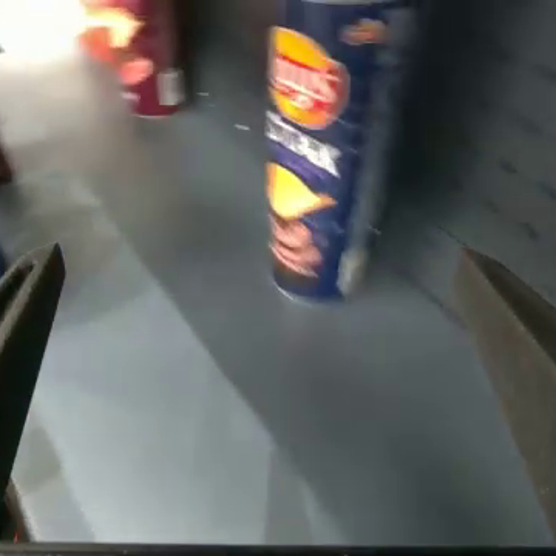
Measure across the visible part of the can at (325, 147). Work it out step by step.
Actual size ≈ 6.8 cm
Edge pixels: (268, 146), (389, 150)
Size in the image = √((389 - 268)² + (150 - 146)²) = 121 px
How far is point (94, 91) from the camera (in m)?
0.57
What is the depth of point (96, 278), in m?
0.39
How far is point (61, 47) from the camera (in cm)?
65.4
